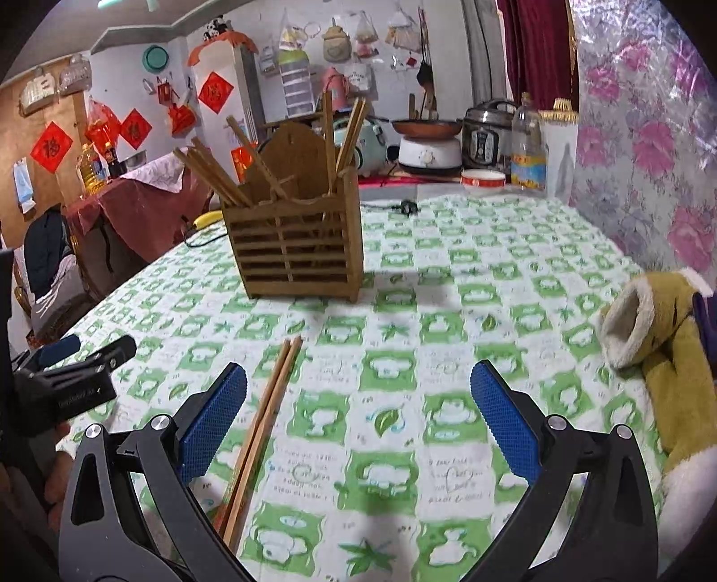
Looking through the camera, point (554,307) is about 24 centimeters away.
Looking through the camera, point (415,460) is about 14 centimeters away.
Looking through the camera, point (240,316) is about 30 centimeters away.
Looking through the camera, point (329,294) is about 30 centimeters away.
